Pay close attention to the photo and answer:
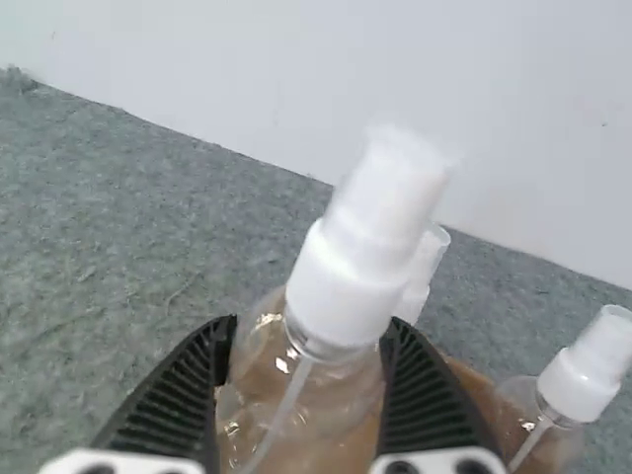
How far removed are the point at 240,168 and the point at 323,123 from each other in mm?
108

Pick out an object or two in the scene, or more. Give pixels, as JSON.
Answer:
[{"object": "clear bottle", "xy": [297, 420]}]

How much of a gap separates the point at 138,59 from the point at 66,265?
10.71 inches

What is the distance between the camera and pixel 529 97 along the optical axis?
1.414ft

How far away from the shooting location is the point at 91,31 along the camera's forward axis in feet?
1.67

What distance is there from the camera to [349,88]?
47.7cm

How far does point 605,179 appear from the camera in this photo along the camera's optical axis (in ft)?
1.52

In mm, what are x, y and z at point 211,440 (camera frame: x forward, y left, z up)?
(85, 22, -39)

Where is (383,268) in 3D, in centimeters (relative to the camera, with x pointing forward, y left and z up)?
(10.6, -1.4, -0.7)

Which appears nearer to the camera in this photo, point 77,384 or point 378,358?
point 378,358

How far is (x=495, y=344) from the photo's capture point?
396 millimetres

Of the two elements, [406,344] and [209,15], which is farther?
[209,15]

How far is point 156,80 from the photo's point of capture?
1.720ft

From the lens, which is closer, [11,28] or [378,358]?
[378,358]

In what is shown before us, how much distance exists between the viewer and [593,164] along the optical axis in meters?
0.46

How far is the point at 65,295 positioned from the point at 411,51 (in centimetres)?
37.6

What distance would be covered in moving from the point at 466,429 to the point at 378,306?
35mm

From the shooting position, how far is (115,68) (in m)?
0.53
